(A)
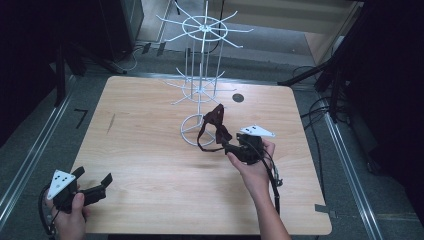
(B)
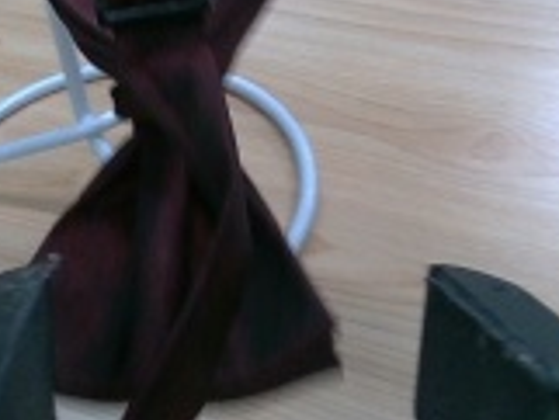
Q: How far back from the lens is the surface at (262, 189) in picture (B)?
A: 255 mm or so.
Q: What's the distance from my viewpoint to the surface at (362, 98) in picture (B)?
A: Approximately 282 mm.
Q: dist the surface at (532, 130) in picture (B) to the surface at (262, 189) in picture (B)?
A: approx 93 mm
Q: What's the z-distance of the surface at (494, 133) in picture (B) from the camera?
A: Maybe 269 mm.
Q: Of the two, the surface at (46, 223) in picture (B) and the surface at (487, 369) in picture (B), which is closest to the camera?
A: The surface at (487, 369) in picture (B) is closer.
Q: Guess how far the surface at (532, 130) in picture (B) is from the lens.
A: Estimated at 269 mm.
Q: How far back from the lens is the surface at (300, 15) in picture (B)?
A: I'd estimate 316 mm.
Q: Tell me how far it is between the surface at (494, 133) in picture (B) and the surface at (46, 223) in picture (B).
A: It comes to 154 mm.
